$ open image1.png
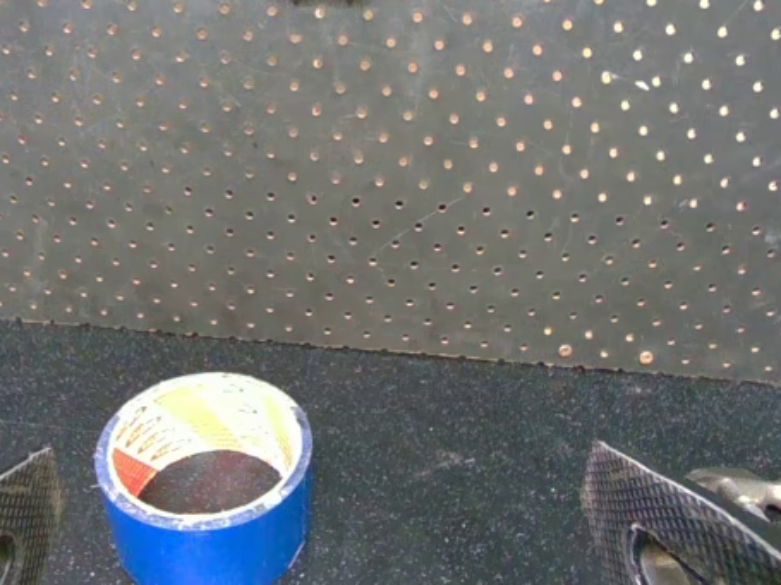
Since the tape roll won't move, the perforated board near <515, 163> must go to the left in the image to meet it.
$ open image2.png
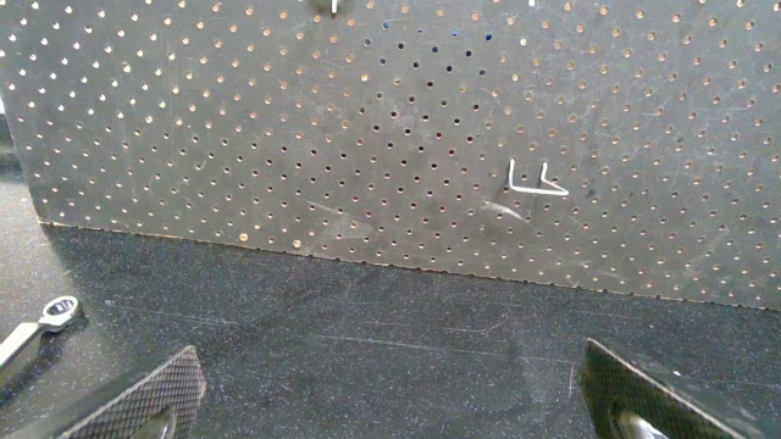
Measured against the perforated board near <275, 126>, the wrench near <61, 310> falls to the left in the image.
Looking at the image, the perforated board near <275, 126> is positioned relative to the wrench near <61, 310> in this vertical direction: up.
